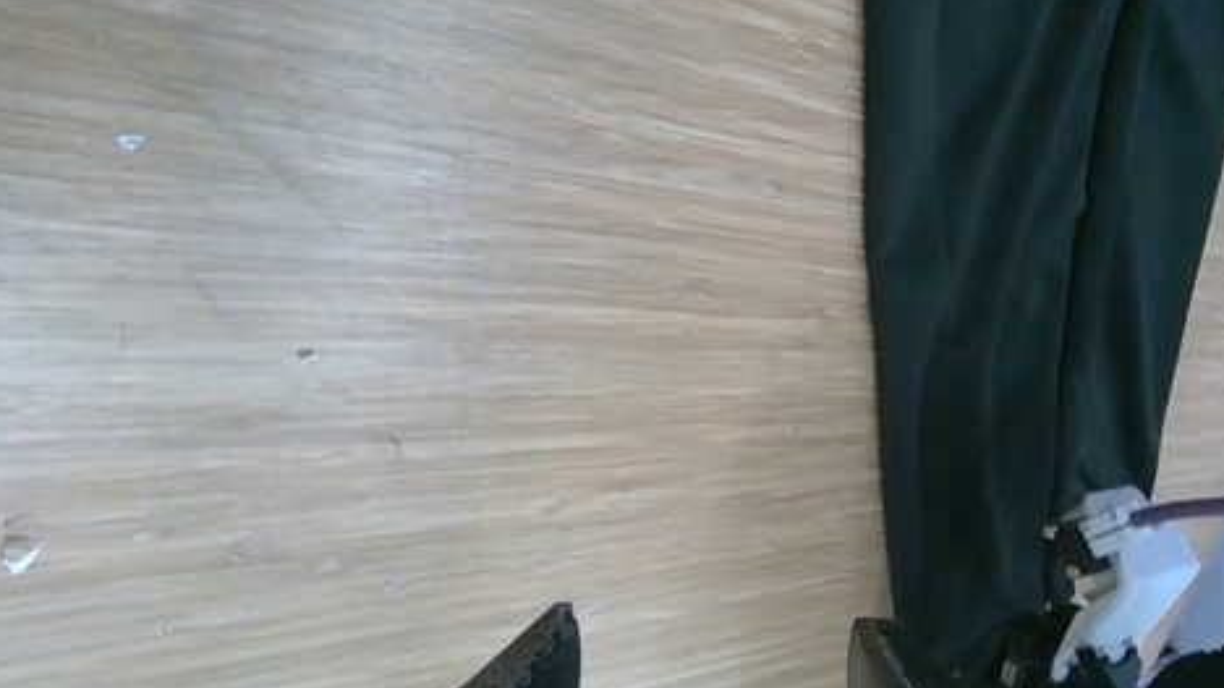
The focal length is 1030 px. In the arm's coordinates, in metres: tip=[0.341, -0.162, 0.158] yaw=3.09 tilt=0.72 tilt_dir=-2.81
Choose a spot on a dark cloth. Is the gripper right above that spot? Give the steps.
Dark cloth: at (1057, 17)
Spot straight below the gripper: (330, 290)
Offset right in the picture ≈ 0.251 m
Offset up in the picture ≈ 0.033 m
Picture right, in the arm's axes = (cos(yaw), sin(yaw)) = (cos(3.09), sin(3.09)) = (-0.999, 0.052)
Picture up, in the arm's axes = (-sin(yaw), cos(yaw)) = (-0.052, -0.999)
Move = offset right · picture right + offset up · picture up = 0.251 · (-0.999, 0.052) + 0.033 · (-0.052, -0.999) = (-0.252, -0.020) m
New position = tip + move = (0.341, -0.162) + (-0.252, -0.020) = (0.089, -0.182) m
Length of the move = √((-0.252)² + (-0.020)²) = 0.253 m
Lined up (within 0.02 m)? 0.253 ≥ 0.02, so no
